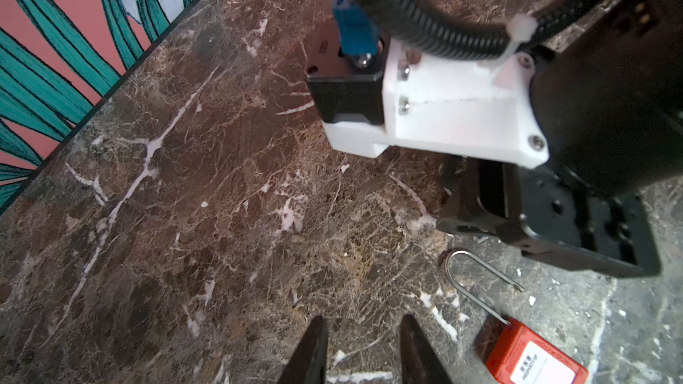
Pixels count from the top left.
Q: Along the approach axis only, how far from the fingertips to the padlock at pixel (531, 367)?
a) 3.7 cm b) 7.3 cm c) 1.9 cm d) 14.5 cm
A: a
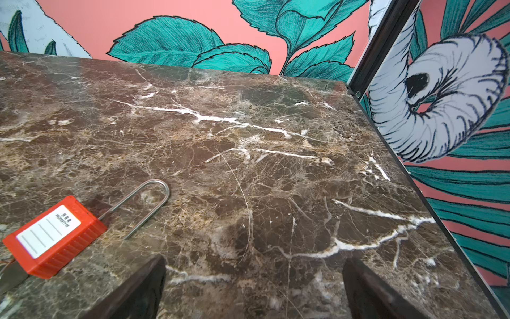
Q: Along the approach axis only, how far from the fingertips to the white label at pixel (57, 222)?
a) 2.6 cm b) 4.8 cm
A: b
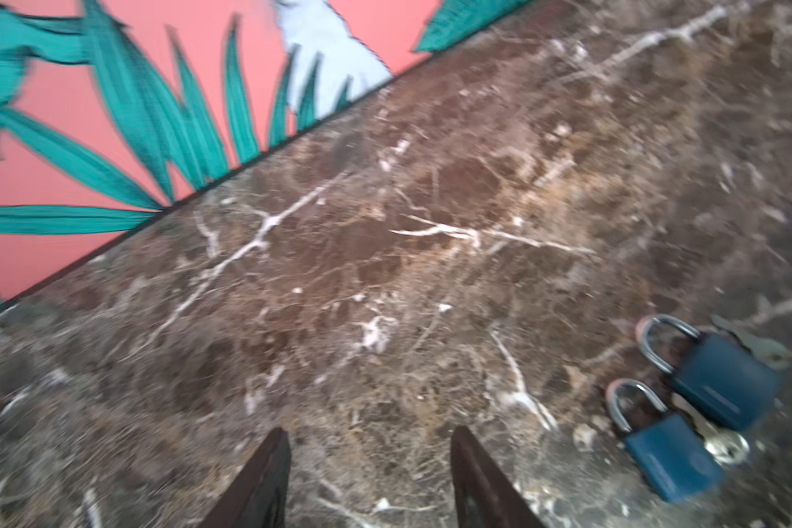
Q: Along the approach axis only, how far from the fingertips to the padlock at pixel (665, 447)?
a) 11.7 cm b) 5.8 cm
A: b
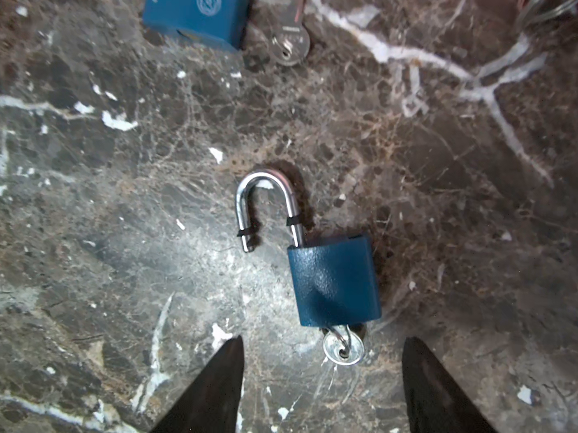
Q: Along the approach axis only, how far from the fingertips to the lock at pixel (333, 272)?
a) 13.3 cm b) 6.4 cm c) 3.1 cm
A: c
